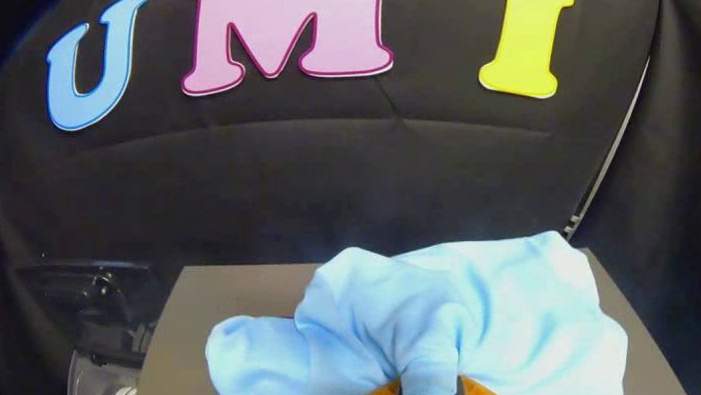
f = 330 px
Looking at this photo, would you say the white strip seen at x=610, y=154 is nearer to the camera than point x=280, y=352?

no

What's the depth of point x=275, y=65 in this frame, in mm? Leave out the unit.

486

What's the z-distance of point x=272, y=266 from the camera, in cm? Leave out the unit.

27

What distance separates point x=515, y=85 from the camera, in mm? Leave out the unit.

494

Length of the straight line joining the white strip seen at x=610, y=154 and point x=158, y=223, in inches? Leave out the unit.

41

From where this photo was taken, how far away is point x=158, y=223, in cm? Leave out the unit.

64

